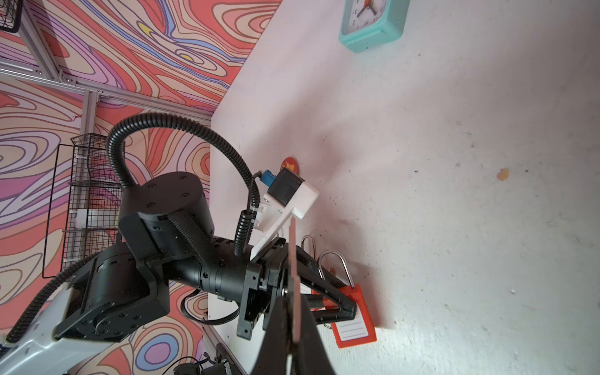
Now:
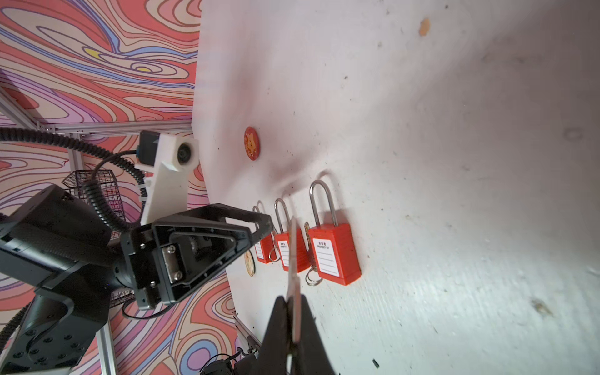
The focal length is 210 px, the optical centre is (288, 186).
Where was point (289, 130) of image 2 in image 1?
[339, 182]
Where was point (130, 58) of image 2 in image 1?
[178, 44]
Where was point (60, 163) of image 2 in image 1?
[70, 117]
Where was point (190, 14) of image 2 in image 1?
[250, 27]
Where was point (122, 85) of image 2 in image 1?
[160, 64]
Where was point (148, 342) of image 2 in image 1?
hidden
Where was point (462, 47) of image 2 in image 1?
[532, 205]
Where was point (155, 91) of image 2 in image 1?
[189, 78]
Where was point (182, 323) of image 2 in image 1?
hidden
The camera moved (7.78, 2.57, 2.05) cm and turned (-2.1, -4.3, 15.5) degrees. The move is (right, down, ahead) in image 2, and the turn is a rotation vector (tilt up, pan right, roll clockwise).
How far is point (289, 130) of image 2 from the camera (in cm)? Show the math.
Match in image 1: (339, 182)
Lens distortion: small
Corrected for the turn = (339, 182) rotated by (2.1, 4.3, -15.5) degrees = (352, 158)
Disparity in x = 352 - 289 = 63 px
Pixels from centre = 352 - 288 = 64 px
Depth = (focal length * move right - pixels from centre * move ahead) / disparity = (210 * 7.78 - 64 * 2.05) / 63 = (1633.8 - 131.2) / 63 = 1502.6 / 63 = 23.9 cm
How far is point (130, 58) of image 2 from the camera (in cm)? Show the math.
Match in image 1: (178, 44)
Lens distortion: small, but non-square pixels can throw off triangulation
Estimated depth ≈ 55.6 cm
